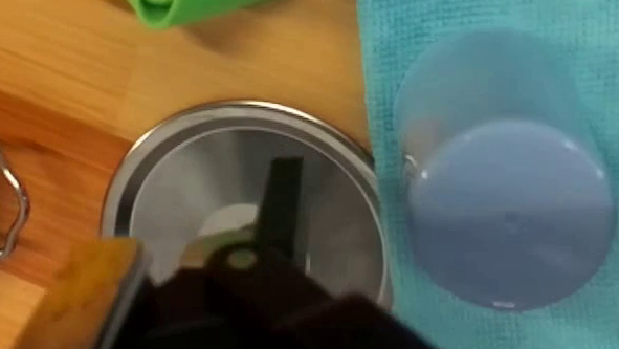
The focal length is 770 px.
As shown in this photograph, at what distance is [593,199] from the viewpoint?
13.6 cm

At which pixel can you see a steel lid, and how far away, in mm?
[172,184], 243 mm

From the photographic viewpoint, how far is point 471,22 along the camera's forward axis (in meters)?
0.194

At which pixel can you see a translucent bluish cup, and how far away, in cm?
(513, 216), 14.0 cm

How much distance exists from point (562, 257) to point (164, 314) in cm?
7.2

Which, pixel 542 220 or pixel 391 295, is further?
pixel 391 295

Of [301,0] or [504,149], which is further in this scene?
[301,0]

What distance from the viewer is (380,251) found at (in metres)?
0.227

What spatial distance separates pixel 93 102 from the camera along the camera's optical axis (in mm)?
241

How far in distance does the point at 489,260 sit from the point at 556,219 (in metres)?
0.015

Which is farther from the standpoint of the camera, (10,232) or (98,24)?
(10,232)

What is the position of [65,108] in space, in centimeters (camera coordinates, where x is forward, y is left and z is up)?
(24.4, 7.5, 2.1)

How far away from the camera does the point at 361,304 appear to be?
0.099 m

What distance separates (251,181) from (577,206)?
0.118 meters

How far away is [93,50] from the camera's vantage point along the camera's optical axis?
23.5 centimetres

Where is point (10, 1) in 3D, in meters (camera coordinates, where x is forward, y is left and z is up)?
(0.236, 0.090, 0.053)

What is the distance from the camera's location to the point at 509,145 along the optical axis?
0.446ft

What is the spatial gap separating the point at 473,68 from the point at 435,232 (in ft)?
0.142

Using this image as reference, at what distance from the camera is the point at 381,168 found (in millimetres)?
208
